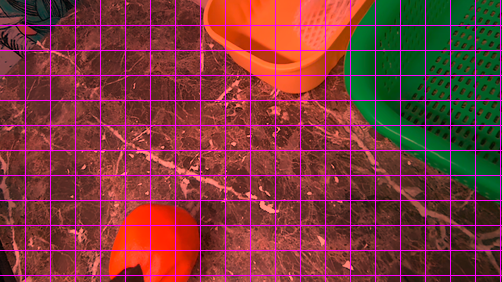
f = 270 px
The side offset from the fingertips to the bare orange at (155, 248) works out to 9 cm left.
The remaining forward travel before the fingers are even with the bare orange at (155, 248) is 9 cm.
